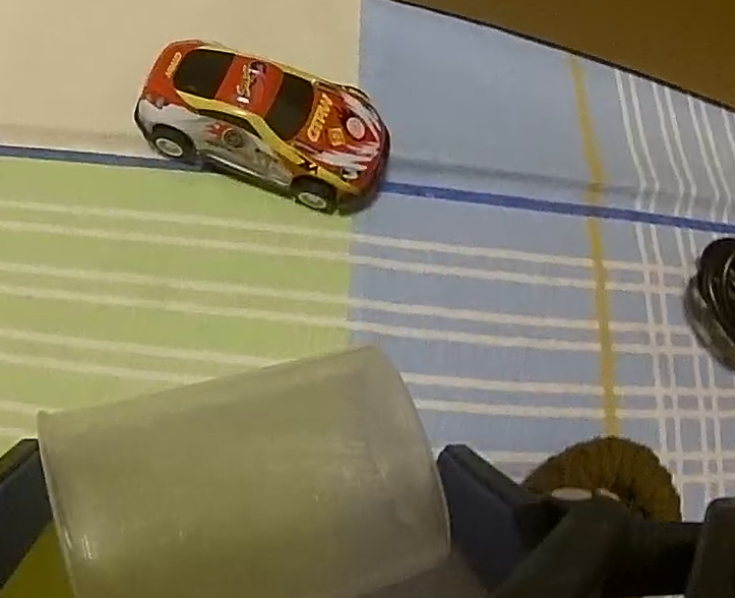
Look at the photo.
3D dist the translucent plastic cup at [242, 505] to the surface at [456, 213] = 10.3 centimetres
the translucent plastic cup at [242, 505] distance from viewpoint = 12.6 centimetres
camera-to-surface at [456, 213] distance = 19.9 centimetres
